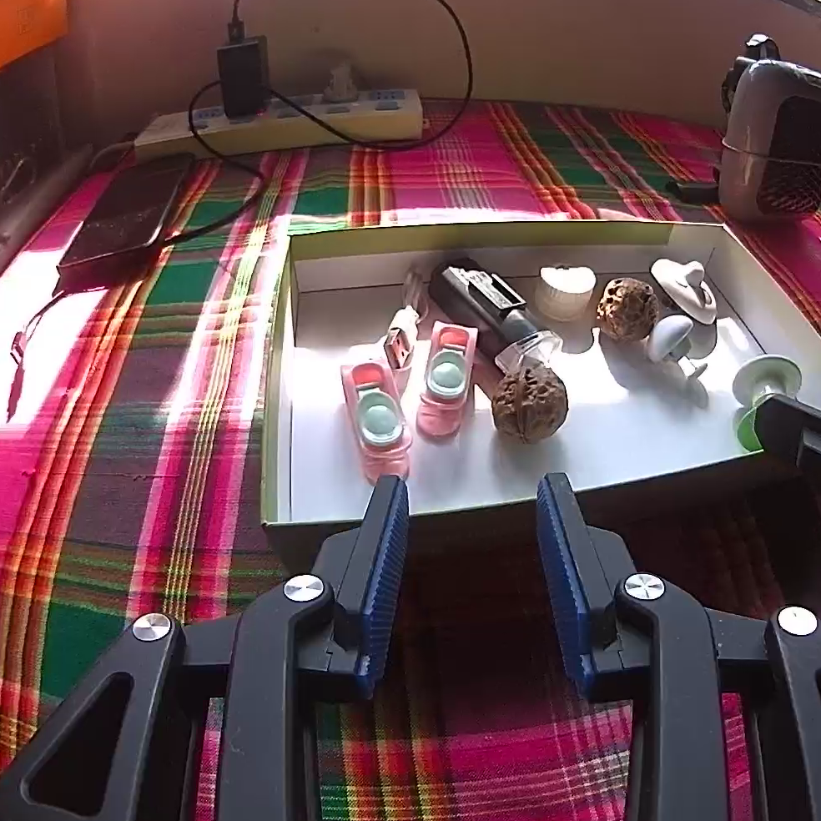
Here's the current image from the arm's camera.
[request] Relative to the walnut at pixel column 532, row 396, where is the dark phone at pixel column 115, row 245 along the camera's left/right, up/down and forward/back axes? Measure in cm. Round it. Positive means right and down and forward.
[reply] [-24, -8, 7]
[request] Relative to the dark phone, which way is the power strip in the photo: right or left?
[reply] right
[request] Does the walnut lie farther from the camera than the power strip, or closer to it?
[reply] closer
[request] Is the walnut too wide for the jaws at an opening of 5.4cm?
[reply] no
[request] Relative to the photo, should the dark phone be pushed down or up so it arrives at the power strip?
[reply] up
